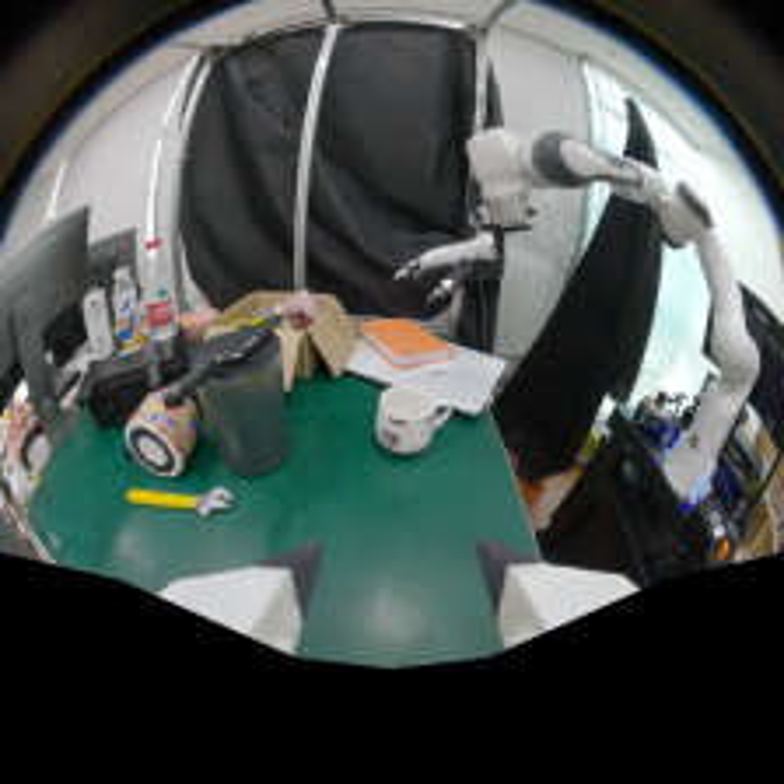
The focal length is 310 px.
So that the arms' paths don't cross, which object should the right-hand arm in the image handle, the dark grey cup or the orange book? the orange book
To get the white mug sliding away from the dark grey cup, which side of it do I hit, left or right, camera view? left
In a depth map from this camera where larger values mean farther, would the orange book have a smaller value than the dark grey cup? no
